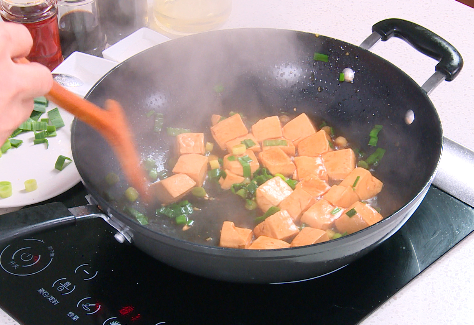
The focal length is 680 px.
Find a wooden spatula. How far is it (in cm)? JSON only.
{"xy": [107, 129], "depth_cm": 57.0}
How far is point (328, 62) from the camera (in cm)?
68.5
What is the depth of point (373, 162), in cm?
65.9
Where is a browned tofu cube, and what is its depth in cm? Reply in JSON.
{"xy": [357, 218], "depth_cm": 58.2}
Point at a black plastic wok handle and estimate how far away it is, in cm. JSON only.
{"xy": [423, 44], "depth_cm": 62.0}
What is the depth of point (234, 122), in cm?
68.0
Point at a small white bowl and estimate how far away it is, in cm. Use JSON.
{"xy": [133, 44], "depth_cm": 74.5}
